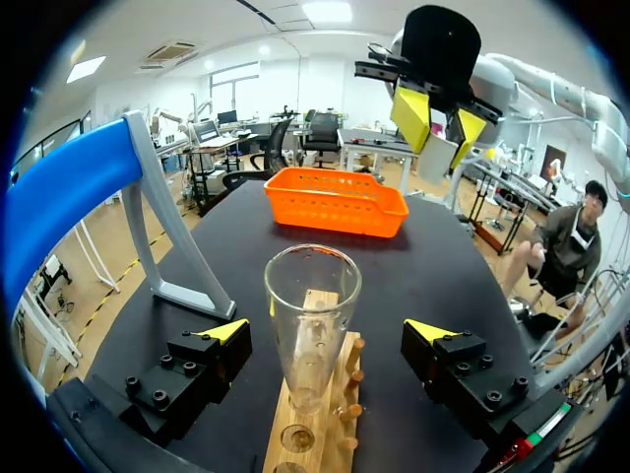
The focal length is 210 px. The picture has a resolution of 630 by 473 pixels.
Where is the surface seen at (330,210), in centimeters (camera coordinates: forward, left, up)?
(40.2, -0.9, 7.0)

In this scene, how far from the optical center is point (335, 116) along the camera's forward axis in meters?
2.74

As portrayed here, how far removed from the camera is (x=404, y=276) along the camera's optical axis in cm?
34.0

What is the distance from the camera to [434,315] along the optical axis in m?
0.27

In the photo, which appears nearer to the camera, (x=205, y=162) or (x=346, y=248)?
(x=346, y=248)

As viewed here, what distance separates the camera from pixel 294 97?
4.10m

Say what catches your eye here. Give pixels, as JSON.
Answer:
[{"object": "test tube", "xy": [310, 326]}]

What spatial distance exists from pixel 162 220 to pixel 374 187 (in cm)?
45.9

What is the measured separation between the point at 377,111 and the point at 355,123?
0.62 metres

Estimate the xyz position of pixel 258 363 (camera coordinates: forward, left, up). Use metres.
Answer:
(0.208, 0.078, -0.136)

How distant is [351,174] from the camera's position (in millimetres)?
492

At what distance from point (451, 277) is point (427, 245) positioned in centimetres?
9.9

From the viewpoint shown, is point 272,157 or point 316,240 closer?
point 316,240

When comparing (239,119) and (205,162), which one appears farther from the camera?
(239,119)

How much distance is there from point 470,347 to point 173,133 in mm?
4242

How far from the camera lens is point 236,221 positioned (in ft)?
1.48

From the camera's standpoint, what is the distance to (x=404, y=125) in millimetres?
108

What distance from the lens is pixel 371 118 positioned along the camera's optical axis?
423.9cm
